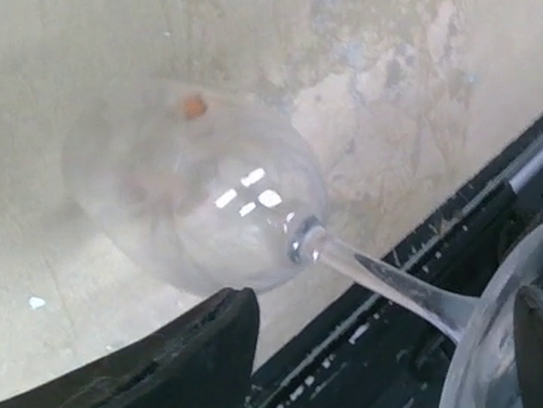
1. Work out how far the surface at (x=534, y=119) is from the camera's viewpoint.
About 49.2 cm
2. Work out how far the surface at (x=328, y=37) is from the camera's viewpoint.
About 39.6 cm
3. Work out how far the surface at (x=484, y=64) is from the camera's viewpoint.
About 46.5 cm
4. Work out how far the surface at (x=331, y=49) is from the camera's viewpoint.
About 39.7 cm
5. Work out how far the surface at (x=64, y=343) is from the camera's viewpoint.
About 31.8 cm
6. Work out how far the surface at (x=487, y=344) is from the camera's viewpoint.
About 14.4 cm
